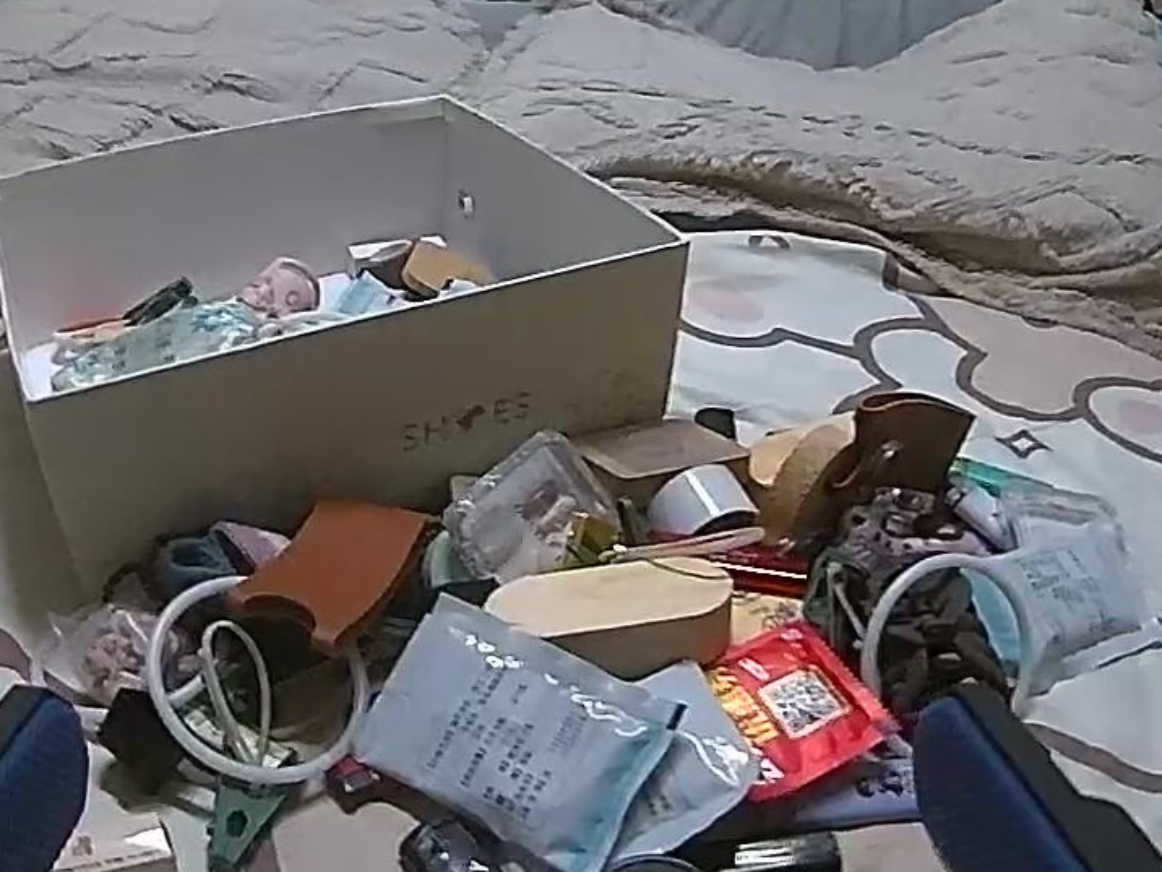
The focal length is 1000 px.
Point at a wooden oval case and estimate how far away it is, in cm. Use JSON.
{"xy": [612, 617], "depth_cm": 34.1}
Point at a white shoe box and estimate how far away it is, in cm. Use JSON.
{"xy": [341, 338], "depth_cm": 38.8}
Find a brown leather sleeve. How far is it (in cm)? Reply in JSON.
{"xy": [341, 565], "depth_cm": 36.5}
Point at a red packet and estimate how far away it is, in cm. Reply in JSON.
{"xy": [796, 703], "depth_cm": 32.7}
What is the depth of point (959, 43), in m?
0.852
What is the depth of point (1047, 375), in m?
0.572
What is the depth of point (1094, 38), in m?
0.726
